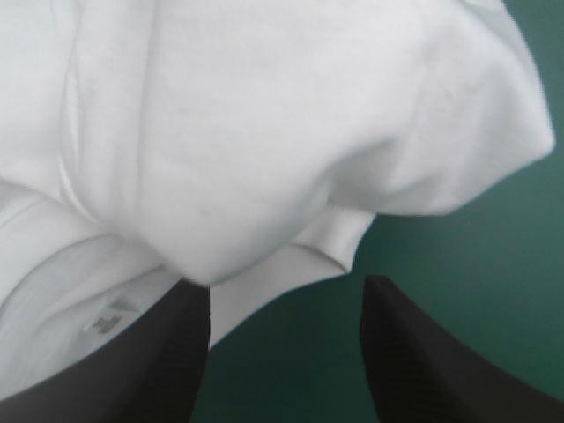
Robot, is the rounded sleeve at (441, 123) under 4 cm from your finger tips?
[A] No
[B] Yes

A

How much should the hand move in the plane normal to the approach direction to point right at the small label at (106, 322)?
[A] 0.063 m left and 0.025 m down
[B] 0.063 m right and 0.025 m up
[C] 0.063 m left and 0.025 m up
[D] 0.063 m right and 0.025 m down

A

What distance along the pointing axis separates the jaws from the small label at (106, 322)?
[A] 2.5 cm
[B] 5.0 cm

A

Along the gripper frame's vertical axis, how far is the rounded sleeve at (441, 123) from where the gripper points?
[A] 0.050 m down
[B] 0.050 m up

B

